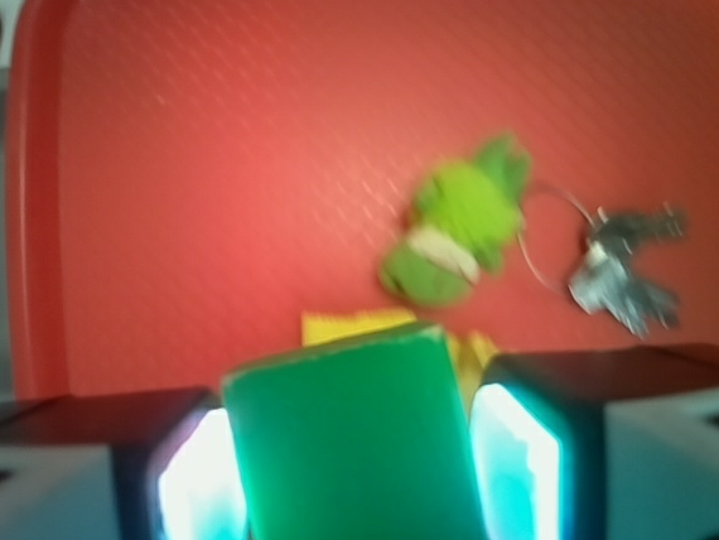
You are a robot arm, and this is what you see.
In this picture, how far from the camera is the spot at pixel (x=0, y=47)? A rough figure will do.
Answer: 7 inches
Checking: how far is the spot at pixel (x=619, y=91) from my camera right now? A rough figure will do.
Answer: 8 inches
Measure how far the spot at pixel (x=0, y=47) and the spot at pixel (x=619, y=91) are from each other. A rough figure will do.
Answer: 12 inches
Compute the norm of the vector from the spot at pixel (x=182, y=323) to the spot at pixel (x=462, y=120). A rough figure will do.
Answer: 6 inches
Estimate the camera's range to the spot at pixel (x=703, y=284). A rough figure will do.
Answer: 8 inches
